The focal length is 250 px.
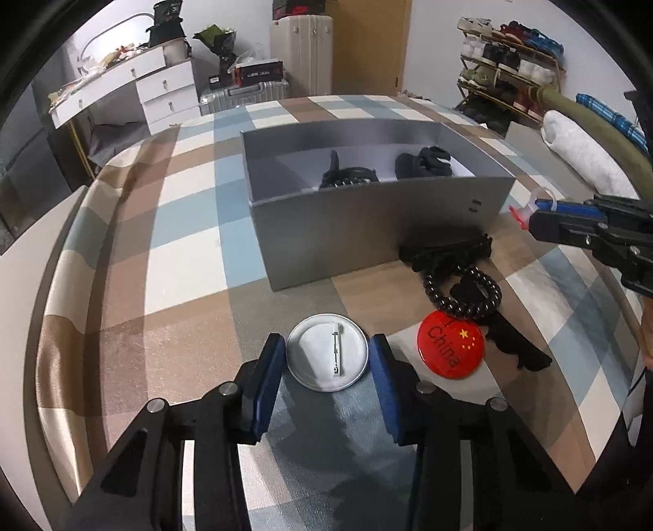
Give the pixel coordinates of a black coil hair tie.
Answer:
[461, 294]

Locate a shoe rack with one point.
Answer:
(505, 68)

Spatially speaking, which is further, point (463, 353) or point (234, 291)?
point (234, 291)

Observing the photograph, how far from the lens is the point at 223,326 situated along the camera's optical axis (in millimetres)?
133

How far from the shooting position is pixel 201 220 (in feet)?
0.610

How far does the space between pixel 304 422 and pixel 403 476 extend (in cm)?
5.7

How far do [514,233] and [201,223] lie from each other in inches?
11.20

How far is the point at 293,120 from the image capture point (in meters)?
0.322

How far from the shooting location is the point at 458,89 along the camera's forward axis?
4.162ft

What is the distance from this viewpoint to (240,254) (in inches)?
6.47

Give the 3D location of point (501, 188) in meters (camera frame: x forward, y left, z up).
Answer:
(0.137, -0.123, 0.064)

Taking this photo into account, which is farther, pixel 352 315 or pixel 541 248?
pixel 541 248

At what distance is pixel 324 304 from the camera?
14.4 cm

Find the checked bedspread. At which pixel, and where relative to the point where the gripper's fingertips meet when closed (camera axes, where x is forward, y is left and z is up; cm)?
[183, 229], offset (4.9, 11.7, 7.5)

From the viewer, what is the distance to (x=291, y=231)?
11.4 cm

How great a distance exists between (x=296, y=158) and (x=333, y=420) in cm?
17.8

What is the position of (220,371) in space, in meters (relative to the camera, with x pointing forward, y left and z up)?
(0.118, 0.056, -0.049)

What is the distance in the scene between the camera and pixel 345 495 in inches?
3.30

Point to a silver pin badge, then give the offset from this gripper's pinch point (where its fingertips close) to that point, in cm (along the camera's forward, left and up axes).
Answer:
(326, 354), offset (-0.7, 0.0, -0.3)

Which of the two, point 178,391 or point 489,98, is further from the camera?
point 489,98

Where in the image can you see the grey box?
[367,212]

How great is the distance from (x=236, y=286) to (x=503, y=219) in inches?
9.87
